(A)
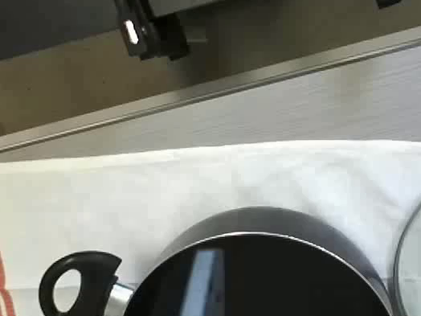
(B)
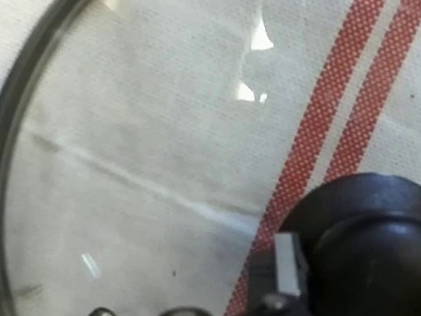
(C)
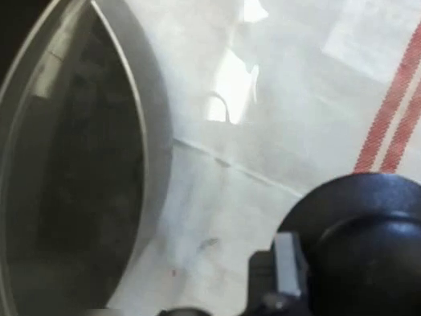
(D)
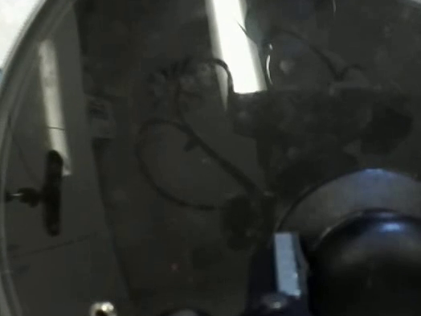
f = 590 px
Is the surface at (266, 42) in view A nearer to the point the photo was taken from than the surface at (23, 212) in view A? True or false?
False.
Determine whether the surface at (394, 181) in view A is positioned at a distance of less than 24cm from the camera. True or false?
False.
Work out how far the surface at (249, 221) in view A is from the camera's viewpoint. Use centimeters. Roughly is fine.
51cm.
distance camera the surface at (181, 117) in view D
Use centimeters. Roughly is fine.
20cm.
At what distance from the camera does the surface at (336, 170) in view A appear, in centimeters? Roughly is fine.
54cm.
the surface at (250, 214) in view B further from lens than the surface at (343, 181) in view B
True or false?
True.
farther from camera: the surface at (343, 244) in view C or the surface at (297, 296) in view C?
The surface at (343, 244) in view C.
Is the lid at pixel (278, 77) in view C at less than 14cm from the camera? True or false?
False.
